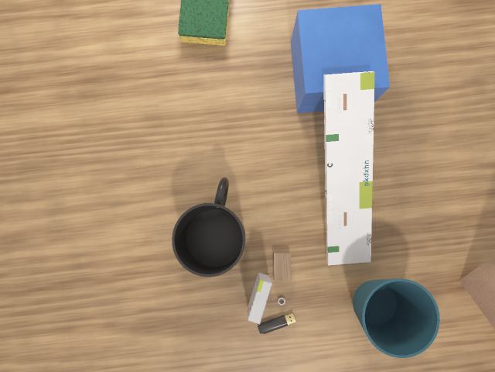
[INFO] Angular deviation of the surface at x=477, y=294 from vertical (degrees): 12
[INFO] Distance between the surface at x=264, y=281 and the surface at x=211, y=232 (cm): 12.5
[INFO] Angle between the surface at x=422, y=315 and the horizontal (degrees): 83
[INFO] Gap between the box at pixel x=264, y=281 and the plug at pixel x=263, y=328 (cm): 1.6
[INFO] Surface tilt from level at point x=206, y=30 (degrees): 0
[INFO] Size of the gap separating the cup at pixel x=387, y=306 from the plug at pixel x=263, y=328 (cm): 7.9
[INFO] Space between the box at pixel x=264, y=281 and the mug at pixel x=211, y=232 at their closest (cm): 3.3
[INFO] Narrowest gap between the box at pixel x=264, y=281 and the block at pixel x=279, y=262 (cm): 0.6
